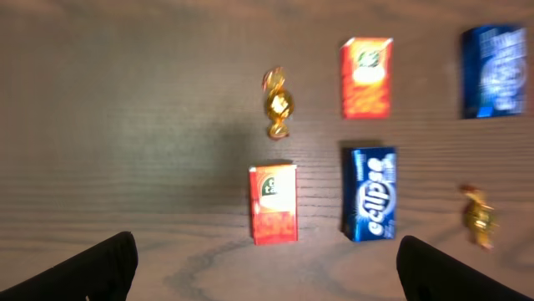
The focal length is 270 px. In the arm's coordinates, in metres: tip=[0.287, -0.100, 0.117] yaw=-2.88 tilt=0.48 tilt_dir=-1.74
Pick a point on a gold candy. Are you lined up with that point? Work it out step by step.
Gold candy: pixel (279, 104)
Where the gripper would land: (238, 189)
Error right in the image ≈ 0.032 m
Error up in the image ≈ 0.070 m
Image right, in the arm's axes = (cos(yaw), sin(yaw)) = (cos(-2.88), sin(-2.88)) = (-0.966, -0.259)
Image up, in the arm's axes = (-sin(yaw), cos(yaw)) = (0.259, -0.966)
Move = error right × image right + error up × image up = 0.032 × (-0.966, -0.259) + 0.070 × (0.259, -0.966) = (-0.013, -0.076) m
Goal = tip + move = (0.287, -0.100) + (-0.013, -0.076) = (0.274, -0.176) m
Length of the move = √((-0.013)² + (-0.076)²) = 0.077 m
Lined up (within 0.02 m)? 0.077 ≥ 0.02, so no
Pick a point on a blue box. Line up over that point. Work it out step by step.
Blue box: pixel (369, 194)
Where the gripper would land: (238, 189)
Error right in the image ≈ 0.100 m
Error up in the image ≈ -0.001 m
Image right, in the arm's axes = (cos(yaw), sin(yaw)) = (cos(-2.88), sin(-2.88)) = (-0.966, -0.259)
Image up, in the arm's axes = (-sin(yaw), cos(yaw)) = (0.259, -0.966)
Move = error right × image right + error up × image up = 0.100 × (-0.966, -0.259) + (-0.001) × (0.259, -0.966) = (-0.097, -0.025) m
Goal = tip + move = (0.287, -0.100) + (-0.097, -0.025) = (0.190, -0.125) m
Length of the move = √((-0.097)² + (-0.025)²) = 0.100 m
Lined up to begin with (within 0.02 m)? 0.100 ≥ 0.02, so no
